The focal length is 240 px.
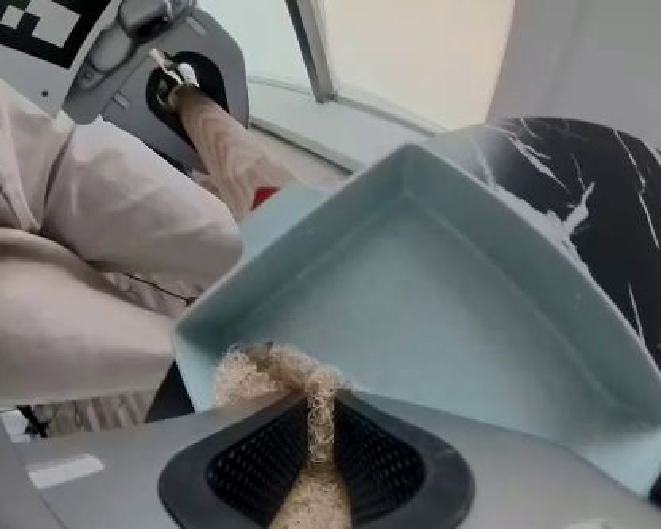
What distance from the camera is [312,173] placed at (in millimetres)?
1214

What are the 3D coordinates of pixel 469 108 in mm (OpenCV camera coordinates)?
(569, -639, 817)

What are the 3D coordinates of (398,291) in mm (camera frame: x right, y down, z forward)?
(35, 14, 121)

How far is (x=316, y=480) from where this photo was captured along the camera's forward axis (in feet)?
0.301

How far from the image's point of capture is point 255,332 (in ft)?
0.408

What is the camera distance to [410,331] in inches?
4.40

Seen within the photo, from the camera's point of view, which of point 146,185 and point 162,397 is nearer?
point 162,397

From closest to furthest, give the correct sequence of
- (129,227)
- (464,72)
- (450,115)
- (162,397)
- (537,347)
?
(537,347) → (162,397) → (129,227) → (464,72) → (450,115)

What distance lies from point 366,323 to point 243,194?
9.1 centimetres

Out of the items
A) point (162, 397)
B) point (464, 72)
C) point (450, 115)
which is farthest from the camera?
point (450, 115)

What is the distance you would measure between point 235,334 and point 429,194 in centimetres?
13.5

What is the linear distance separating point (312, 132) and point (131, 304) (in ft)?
3.967

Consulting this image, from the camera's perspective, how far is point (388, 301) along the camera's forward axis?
4.71 inches

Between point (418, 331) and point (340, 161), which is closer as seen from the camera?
point (418, 331)

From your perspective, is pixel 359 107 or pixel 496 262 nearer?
pixel 496 262

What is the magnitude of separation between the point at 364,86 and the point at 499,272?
4.442 feet

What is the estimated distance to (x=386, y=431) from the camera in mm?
67

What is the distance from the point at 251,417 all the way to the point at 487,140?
22.3cm

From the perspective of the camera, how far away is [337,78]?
1.143 meters

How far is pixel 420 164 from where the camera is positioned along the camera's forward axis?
122 mm

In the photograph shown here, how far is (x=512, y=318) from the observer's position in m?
0.103

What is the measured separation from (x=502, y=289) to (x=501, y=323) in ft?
0.057

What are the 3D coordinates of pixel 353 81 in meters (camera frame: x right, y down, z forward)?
(0.129, -0.972, 1.110)
